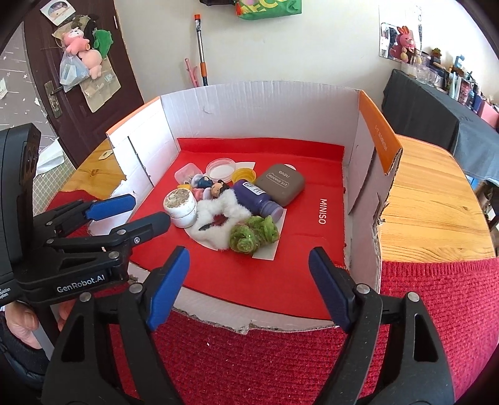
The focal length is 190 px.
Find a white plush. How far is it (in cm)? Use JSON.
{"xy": [226, 206], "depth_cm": 19.8}
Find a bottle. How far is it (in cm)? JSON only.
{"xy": [252, 197], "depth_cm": 19.2}
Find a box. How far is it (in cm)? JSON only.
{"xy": [330, 131], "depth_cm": 21.5}
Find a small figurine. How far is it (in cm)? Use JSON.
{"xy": [219, 187], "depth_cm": 21.8}
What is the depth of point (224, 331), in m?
0.134
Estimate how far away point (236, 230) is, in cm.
16.7
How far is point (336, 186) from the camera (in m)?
0.216
